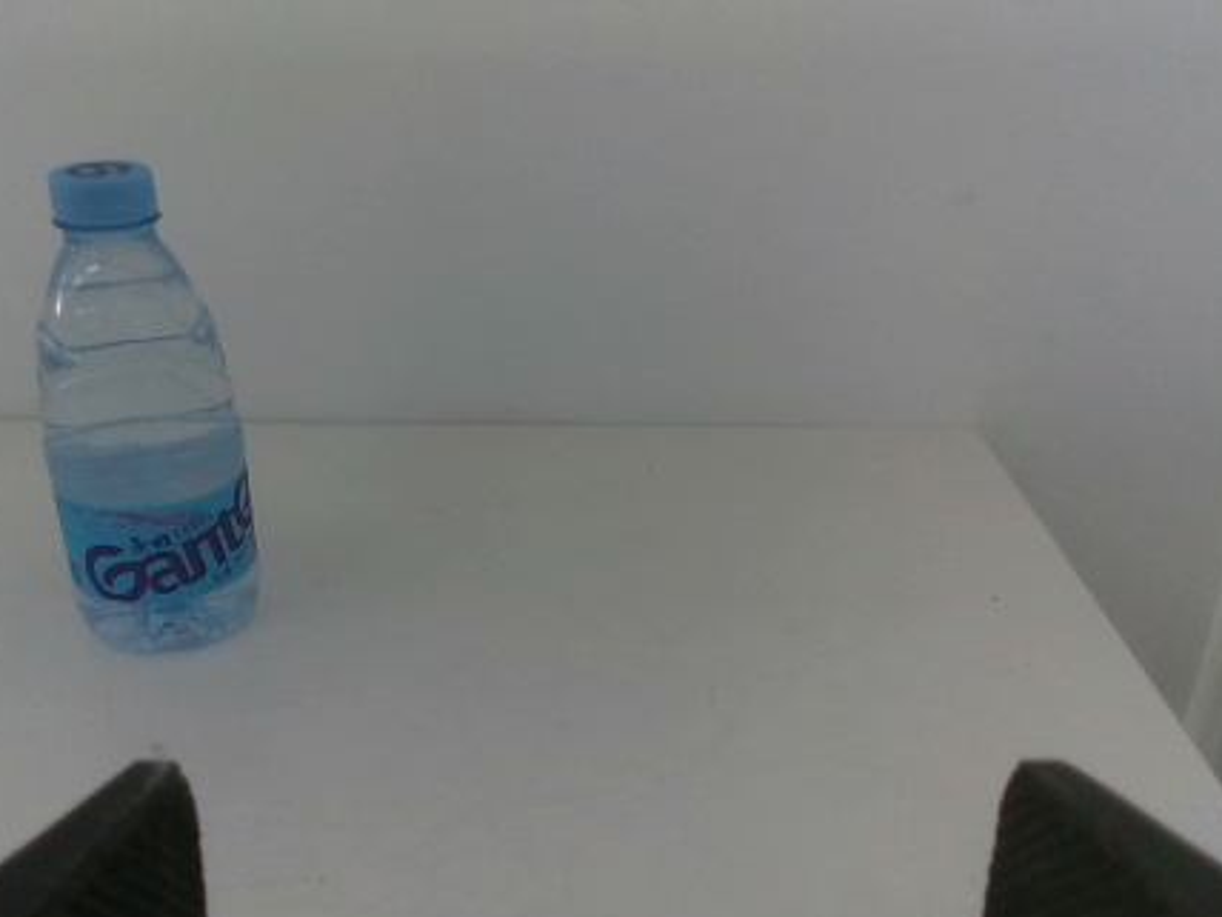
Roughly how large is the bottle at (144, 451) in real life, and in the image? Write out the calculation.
Real span: about 16.6 cm
Opposite edges: (107, 162), (170, 649)
Apparent span = sqrt((170 - 107)^2 + (649 - 162)^2) = 491 px
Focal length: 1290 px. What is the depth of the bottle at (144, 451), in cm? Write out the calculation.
Depth = focal length * real span / apparent span = 1290 * 16.6 / 491 = 43.6 cm
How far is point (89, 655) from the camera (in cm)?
46.0
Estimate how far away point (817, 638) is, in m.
0.47
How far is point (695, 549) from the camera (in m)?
0.54
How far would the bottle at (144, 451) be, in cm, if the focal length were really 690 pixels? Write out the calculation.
Depth = focal length * real span / apparent span = 690 * 16.6 / 491 = 23.3 cm
